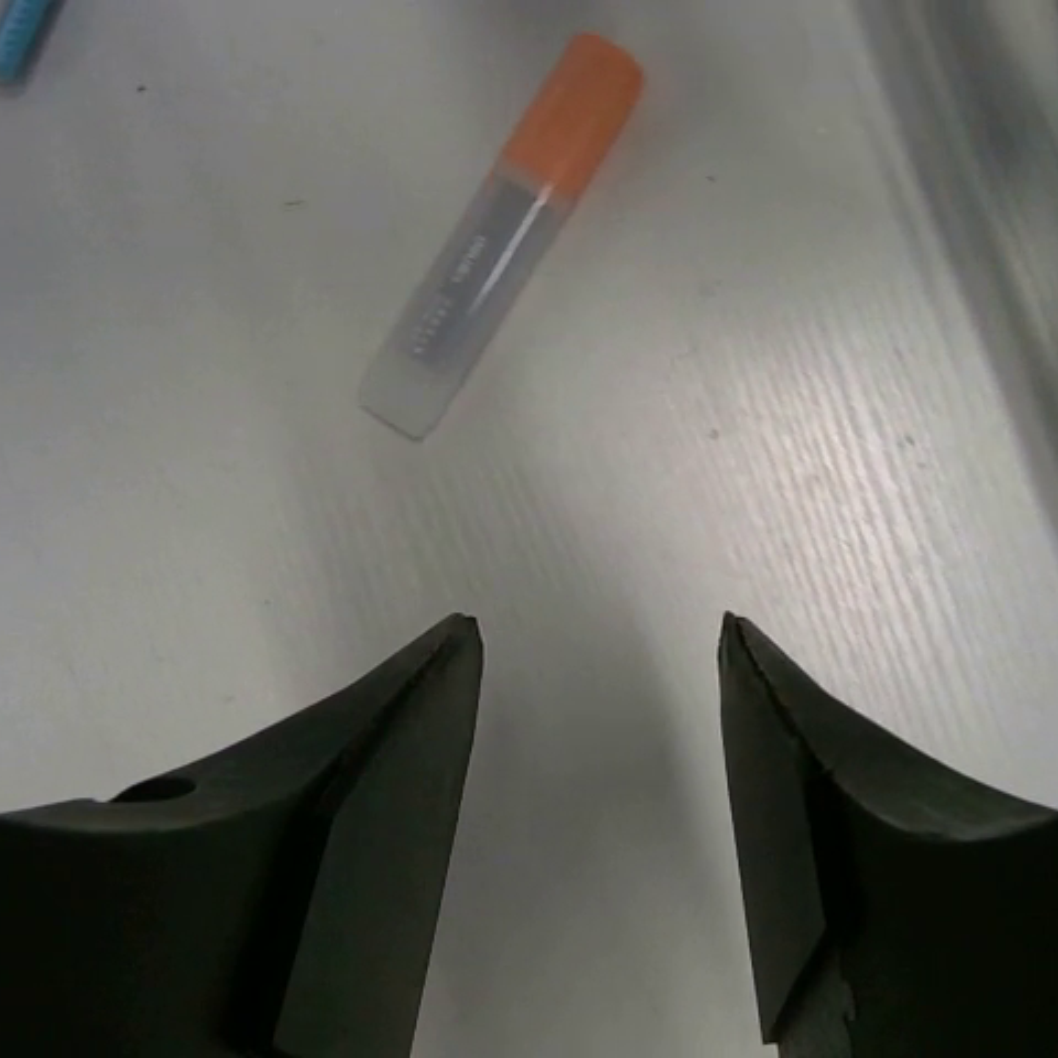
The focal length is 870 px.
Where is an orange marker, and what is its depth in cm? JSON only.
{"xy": [558, 144], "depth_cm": 22.8}
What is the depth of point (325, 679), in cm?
24.8
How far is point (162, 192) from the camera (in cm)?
25.2
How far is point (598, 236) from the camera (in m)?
0.245
